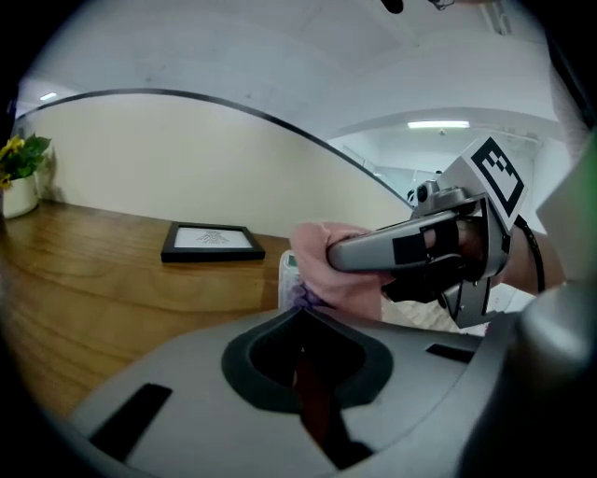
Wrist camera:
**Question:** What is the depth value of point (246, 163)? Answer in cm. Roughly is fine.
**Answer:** About 27 centimetres

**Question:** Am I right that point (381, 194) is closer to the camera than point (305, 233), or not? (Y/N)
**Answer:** N

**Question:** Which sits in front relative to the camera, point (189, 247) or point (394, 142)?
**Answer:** Point (189, 247)

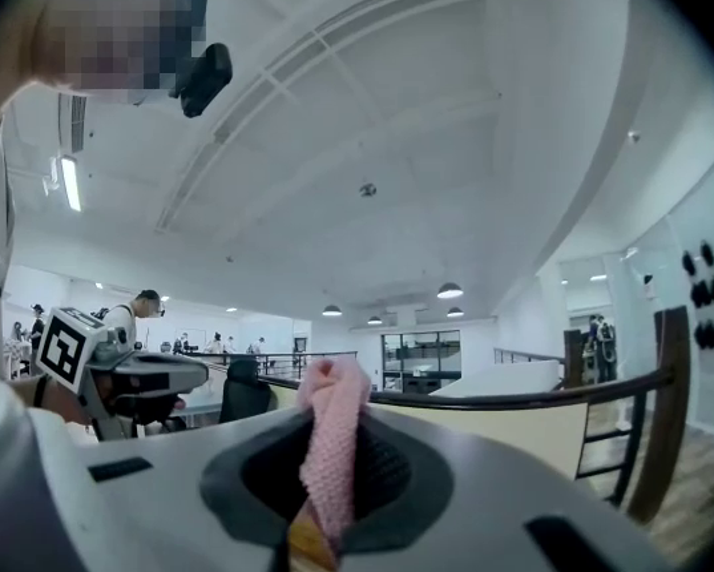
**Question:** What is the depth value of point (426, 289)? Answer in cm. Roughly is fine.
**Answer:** About 603 centimetres

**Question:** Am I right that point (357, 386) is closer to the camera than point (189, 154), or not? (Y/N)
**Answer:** Y

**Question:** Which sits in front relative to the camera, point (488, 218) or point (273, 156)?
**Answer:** Point (273, 156)

